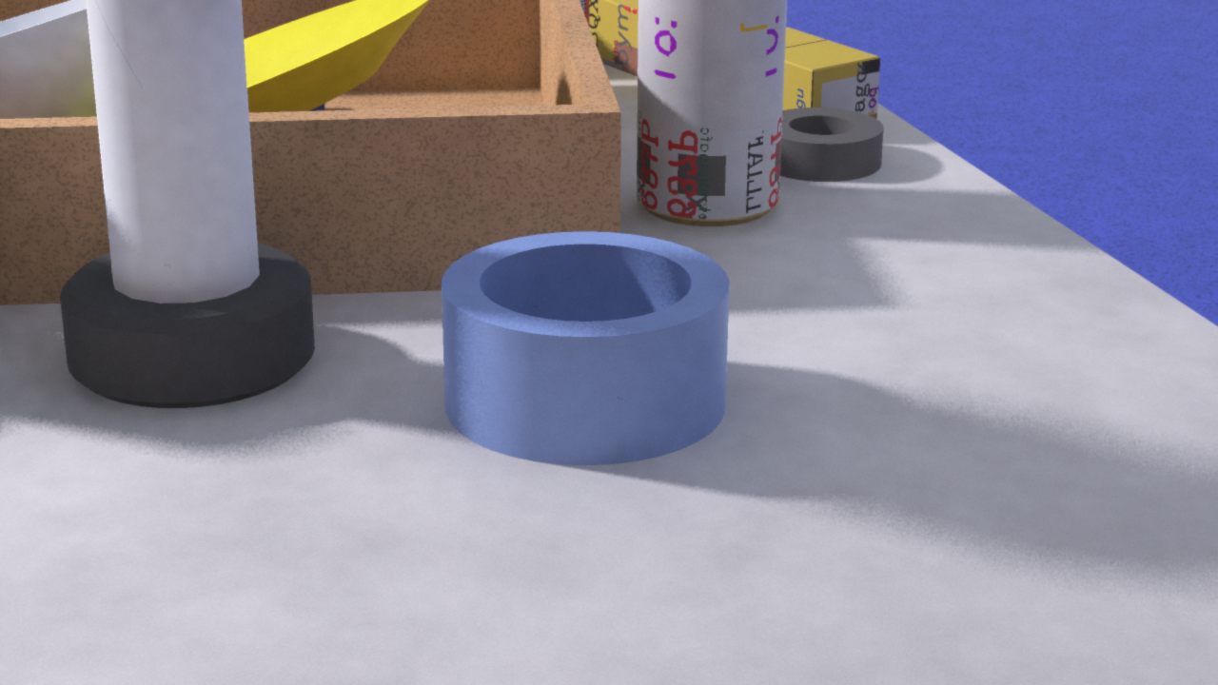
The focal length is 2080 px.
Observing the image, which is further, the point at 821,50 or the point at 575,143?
the point at 821,50

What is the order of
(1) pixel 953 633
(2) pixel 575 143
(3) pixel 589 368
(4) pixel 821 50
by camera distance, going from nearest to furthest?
(1) pixel 953 633 → (3) pixel 589 368 → (2) pixel 575 143 → (4) pixel 821 50

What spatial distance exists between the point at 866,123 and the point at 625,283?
28.0 cm

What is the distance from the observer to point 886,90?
4078 mm

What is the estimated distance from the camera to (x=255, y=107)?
0.88 metres

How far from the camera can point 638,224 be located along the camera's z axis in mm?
943

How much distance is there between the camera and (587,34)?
3.140 ft

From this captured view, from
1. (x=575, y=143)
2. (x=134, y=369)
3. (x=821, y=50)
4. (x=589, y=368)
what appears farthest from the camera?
(x=821, y=50)

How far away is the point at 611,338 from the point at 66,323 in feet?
0.70

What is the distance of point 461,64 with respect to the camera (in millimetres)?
1125

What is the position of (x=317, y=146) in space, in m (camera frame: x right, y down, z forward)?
(-0.117, -0.079, 0.837)

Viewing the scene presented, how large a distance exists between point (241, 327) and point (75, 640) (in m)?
0.17

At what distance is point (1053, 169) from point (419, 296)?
291.2cm

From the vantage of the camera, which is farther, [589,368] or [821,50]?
[821,50]

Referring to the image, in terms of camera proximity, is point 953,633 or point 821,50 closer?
point 953,633

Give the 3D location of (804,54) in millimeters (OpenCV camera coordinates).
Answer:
(100, -147, 1067)

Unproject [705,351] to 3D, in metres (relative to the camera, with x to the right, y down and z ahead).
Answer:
(0.034, 0.003, 0.725)

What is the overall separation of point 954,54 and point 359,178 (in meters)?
3.62

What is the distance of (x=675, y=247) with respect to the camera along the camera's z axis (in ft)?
2.55

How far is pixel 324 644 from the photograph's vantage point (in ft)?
2.00

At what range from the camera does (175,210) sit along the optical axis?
0.75m

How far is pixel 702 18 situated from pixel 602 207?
0.335ft

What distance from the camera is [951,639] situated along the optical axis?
24.12 inches
